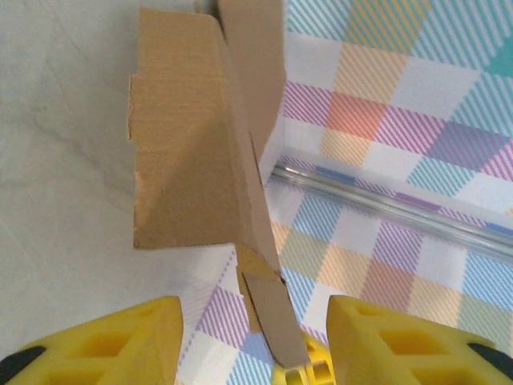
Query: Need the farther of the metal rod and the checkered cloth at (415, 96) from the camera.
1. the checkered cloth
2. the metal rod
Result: 2
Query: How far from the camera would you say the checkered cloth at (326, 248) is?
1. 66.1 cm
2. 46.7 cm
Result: 1
